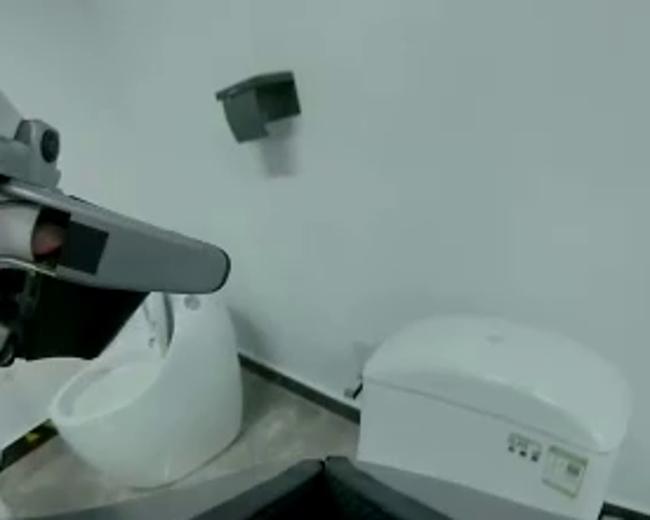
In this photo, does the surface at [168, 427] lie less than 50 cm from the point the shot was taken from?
nope
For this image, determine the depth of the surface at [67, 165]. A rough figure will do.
Close to 133 cm.
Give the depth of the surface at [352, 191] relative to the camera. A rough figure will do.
Estimated at 80 cm.
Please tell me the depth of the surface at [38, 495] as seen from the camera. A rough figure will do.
About 100 cm.
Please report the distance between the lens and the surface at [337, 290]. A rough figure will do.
Depth: 97 cm.
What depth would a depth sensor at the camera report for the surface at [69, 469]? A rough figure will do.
113 cm or so.
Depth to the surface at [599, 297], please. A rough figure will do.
It's roughly 53 cm from the lens.
